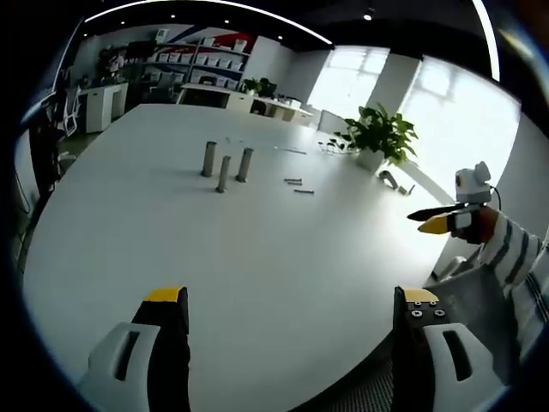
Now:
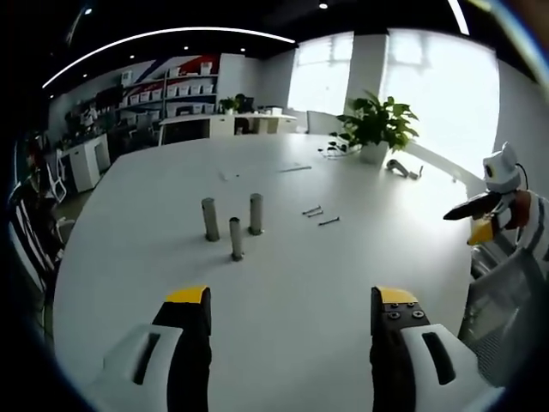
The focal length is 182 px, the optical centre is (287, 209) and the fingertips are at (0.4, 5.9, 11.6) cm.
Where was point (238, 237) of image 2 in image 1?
[225, 172]
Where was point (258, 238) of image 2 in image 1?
[241, 184]
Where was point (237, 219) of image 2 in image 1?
[228, 157]
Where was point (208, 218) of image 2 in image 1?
[208, 156]
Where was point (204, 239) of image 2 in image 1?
[198, 174]
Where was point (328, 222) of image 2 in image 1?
[302, 191]
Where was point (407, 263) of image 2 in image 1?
[367, 255]
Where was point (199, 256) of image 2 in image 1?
[189, 185]
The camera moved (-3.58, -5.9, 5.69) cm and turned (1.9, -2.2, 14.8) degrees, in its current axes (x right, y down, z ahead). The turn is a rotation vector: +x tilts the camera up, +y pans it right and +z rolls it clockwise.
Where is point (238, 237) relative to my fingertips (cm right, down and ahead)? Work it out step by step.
In image 1: (225, 172)
Lens distortion: small
Without the rotation = (225, 172) rotated by (-1.9, 2.2, -14.8) degrees = (226, 194)
Disparity in y = 194 - 237 = -43 px
Pixels from centre = 194 - 209 = -15 px
Depth = (focal length × move down - pixels from centre × move ahead) / disparity = (182 × (-5.9) - (-15) × 5.69) / (-43) = (-1073.8 - (-85.35)) / (-43) = -988.45 / (-43) = 23.0 cm
Right of the camera ≈ -6.4 cm
Down from the camera ≈ 3.7 cm
From the fingertips = (right, down, depth) - fingertips = (-6.4, 3.7, 23.0) - (0.4, 5.9, 11.6) = (-6.8, -2.2, 11.4) cm
Between the fingers? no
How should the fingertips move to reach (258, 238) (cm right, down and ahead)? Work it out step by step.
In image 1: (241, 184)
Lens distortion: small
Without the rotation = (241, 184) rotated by (-1.9, 2.2, -14.8) degrees = (244, 202)
Disparity in y = 202 - 238 = -36 px
Pixels from centre = 202 - 209 = -7 px
Depth = (focal length × move down - pixels from centre × move ahead) / disparity = (182 × (-5.9) - (-7) × 5.69) / (-36) = (-1073.8 - (-39.83)) / (-36) = -1033.97 / (-36) = 28.7 cm
Right of the camera = (x - centre x) × depth / focal length = (258 - 287) × 28.7 / 182 = -4.6 cm
Down from the camera = (y - centre y) × depth / focal length = (238 - 209) × 28.7 / 182 = 4.6 cm
From the fingertips = (right, down, depth) - fingertips = (-4.6, 4.6, 28.7) - (0.4, 5.9, 11.6) = (-5.0, -1.3, 17.1) cm
Between the fingers? no
